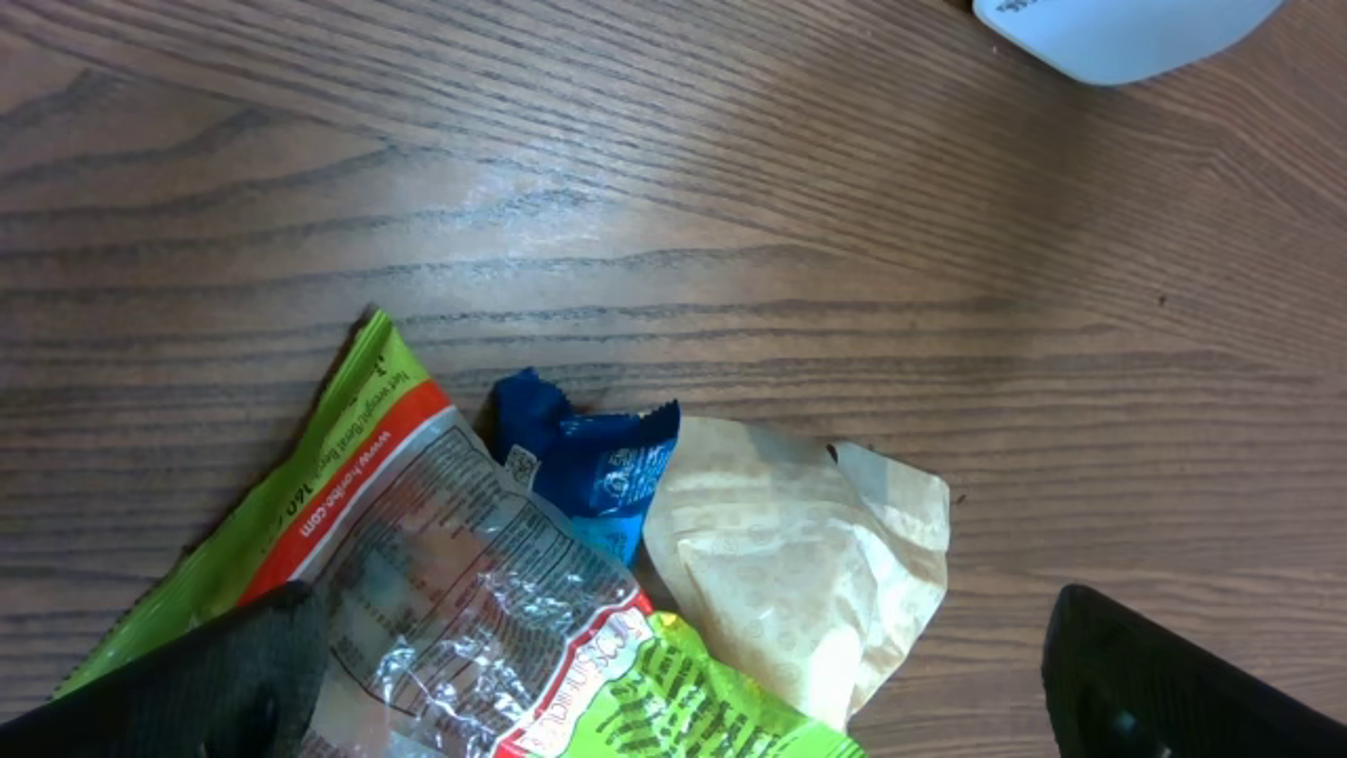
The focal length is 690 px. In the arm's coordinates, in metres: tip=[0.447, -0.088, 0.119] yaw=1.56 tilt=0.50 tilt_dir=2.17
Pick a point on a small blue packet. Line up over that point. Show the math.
Small blue packet: pixel (586, 460)
Going straight down, the gripper lands at: (519, 443)
Offset right in the image: about 0.015 m
Offset up in the image: about -0.002 m
Image right, in the arm's axes = (cos(yaw), sin(yaw)) = (cos(1.56), sin(1.56)) = (0.011, 1.000)
Image up, in the arm's axes = (-sin(yaw), cos(yaw)) = (-1.000, 0.011)
Move = offset right * image right + offset up * image up = 0.015 * (0.011, 1.000) + (-0.002) * (-1.000, 0.011) = (0.002, 0.015) m
New position = tip + move = (0.447, -0.088) + (0.002, 0.015) = (0.449, -0.073) m
Length of the move = sqrt(0.002^2 + 0.015^2) = 0.015 m
Lined up before moving (within 0.02 m)? 0.015 < 0.02, so yes
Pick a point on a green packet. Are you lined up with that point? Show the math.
Green packet: pixel (508, 653)
Going straight down, the gripper lands at: (519, 443)
Offset right in the image: about -0.011 m
Offset up in the image: about -0.042 m
Image right, in the arm's axes = (cos(yaw), sin(yaw)) = (cos(1.56), sin(1.56)) = (0.011, 1.000)
Image up, in the arm's axes = (-sin(yaw), cos(yaw)) = (-1.000, 0.011)
Move = offset right * image right + offset up * image up = -0.011 * (0.011, 1.000) + (-0.042) * (-1.000, 0.011) = (0.042, -0.011) m
New position = tip + move = (0.447, -0.088) + (0.042, -0.011) = (0.489, -0.099) m
Length of the move = sqrt(0.042^2 + (-0.011)^2) = 0.043 m
Lined up (within 0.02 m)? 0.043 >= 0.02, so no
